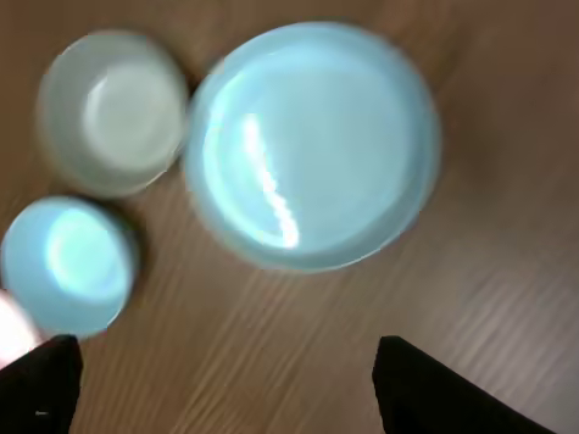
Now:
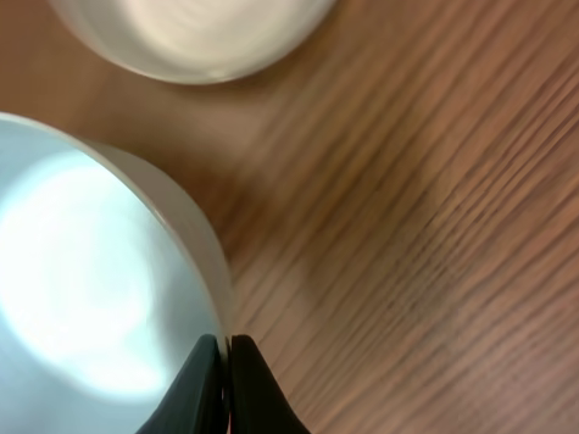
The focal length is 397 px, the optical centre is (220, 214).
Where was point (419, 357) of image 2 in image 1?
[262, 289]
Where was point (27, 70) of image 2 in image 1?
[20, 159]
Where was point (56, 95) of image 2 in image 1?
[38, 171]
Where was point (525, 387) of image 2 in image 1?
[323, 297]
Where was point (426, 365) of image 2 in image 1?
[267, 293]
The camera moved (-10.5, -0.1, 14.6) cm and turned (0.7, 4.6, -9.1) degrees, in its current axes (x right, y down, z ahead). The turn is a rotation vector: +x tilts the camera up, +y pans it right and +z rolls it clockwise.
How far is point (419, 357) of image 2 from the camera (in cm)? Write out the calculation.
Match in image 1: (262, 289)
Lens distortion: small
With the camera's turn undone = (262, 289) rotated by (-0.7, -4.6, 9.1) degrees = (217, 297)
Disparity in x = 217 - 419 = -202 px
Pixels from centre = 217 - 220 = -3 px
Depth = (focal length * move right - pixels from centre * move ahead) / disparity = (397 * (-10.5) - (-3) * 14.6) / (-202) = (-4168.5 - (-43.8)) / (-202) = -4124.7 / (-202) = 20.4 cm
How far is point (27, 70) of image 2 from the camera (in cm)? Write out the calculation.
Match in image 1: (20, 159)
Lens distortion: small
With the camera's turn undone = (20, 159) rotated by (-0.7, -4.6, 9.1) degrees = (-10, 127)
Disparity in y = 127 - 70 = 57 px
Pixels from centre = 127 - 214 = -87 px
Depth = (focal length * move down - pixels from centre * move ahead) / disparity = (397 * (-0.1) - (-87) * 14.6) / 57 = (-39.7 - (-1270.2)) / 57 = 1230.5 / 57 = 21.6 cm
